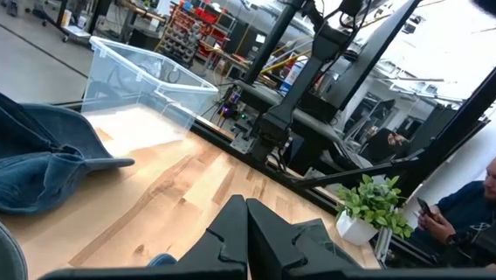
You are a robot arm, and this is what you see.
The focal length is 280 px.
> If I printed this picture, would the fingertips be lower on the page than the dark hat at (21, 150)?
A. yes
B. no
A
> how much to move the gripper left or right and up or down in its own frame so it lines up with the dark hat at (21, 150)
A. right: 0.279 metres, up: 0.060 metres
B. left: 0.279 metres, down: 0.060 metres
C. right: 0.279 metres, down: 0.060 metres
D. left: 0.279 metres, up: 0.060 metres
B
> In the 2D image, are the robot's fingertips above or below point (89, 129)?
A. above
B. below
B
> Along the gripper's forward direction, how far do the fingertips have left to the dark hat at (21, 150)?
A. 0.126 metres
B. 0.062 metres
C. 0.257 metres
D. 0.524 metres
C
